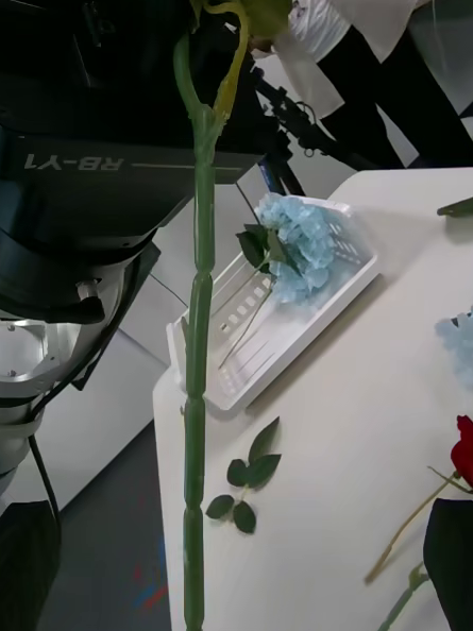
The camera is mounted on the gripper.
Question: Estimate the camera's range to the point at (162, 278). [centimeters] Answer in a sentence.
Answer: The point at (162, 278) appears at a camera distance of 232.7 centimeters.

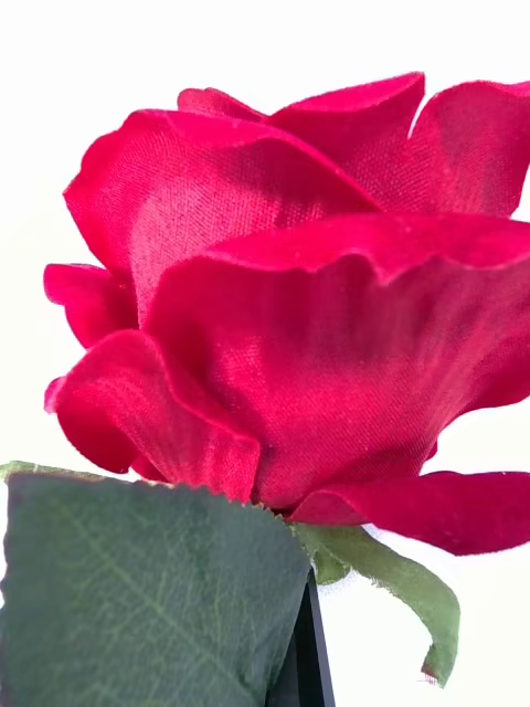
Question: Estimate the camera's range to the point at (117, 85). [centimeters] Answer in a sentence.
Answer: The point at (117, 85) appears at a camera distance of 13.6 centimeters.

